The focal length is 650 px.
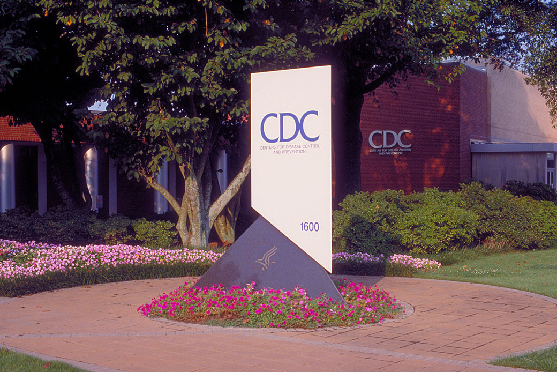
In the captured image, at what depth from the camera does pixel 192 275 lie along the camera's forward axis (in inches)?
504

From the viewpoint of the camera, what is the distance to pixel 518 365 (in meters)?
5.91

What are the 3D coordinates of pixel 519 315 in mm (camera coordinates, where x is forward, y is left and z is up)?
(8438, -3122, -1685)

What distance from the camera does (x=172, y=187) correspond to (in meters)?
26.0

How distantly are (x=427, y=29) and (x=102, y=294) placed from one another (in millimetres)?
10504

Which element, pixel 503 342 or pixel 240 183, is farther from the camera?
pixel 240 183

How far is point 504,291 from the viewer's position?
10.5 m

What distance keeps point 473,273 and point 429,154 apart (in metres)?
18.7

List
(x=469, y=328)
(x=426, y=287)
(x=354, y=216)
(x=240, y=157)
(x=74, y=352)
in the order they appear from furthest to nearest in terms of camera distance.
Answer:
(x=240, y=157)
(x=354, y=216)
(x=426, y=287)
(x=469, y=328)
(x=74, y=352)

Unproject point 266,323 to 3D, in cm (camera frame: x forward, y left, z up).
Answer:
(787, 15, -166)

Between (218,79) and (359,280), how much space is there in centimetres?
501

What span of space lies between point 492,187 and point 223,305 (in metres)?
15.4

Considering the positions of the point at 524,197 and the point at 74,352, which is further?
the point at 524,197

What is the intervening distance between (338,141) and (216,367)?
15.1 m

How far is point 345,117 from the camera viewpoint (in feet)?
66.3

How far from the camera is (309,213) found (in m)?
8.87

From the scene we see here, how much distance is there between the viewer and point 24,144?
22375 mm

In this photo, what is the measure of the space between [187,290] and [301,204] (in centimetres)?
199

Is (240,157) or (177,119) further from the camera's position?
(240,157)

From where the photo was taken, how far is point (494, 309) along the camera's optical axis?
352 inches

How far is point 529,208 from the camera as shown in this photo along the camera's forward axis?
19047 mm

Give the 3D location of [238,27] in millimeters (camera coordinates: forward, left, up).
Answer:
(13086, 813, 3194)

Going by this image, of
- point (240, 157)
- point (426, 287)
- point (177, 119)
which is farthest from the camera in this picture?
point (240, 157)
